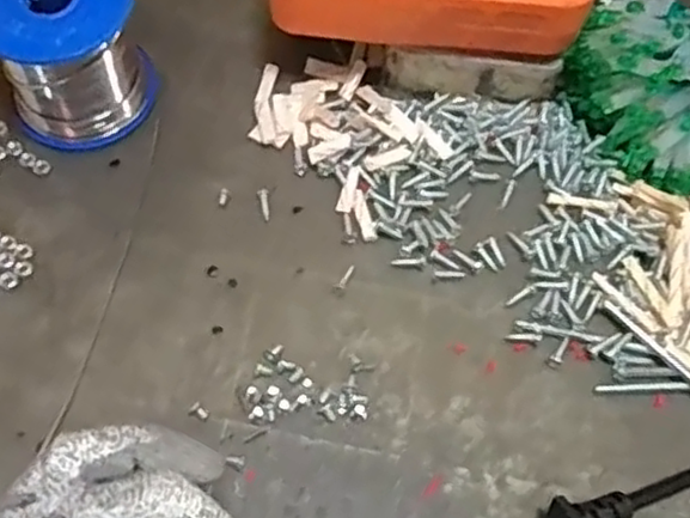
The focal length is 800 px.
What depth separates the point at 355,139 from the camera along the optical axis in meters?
0.349

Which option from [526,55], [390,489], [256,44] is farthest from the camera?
[256,44]

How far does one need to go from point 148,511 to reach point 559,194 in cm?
22.4

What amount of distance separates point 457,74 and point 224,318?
0.147 meters

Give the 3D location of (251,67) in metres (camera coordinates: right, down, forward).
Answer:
(-0.043, -0.087, 0.366)

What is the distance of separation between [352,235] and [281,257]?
0.031m

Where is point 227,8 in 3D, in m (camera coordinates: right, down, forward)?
(-0.056, -0.119, 0.381)

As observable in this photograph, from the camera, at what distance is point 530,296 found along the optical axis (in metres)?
0.328

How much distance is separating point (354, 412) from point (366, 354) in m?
0.024

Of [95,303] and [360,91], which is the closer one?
[95,303]

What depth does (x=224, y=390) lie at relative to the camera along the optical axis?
0.305 metres

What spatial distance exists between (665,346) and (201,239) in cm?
18.9

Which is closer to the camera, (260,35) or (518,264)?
(518,264)

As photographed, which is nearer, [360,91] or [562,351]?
[562,351]

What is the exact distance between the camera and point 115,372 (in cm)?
30.4

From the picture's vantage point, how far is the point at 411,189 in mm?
344

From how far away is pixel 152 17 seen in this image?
378mm

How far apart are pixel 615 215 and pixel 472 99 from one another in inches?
3.11

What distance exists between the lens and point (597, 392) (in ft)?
1.028

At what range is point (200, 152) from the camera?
350 millimetres

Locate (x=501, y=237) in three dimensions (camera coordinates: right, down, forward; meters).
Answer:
(0.065, -0.009, 0.339)

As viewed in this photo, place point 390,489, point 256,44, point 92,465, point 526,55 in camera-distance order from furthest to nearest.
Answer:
1. point 256,44
2. point 526,55
3. point 390,489
4. point 92,465

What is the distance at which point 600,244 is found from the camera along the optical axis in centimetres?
33.8
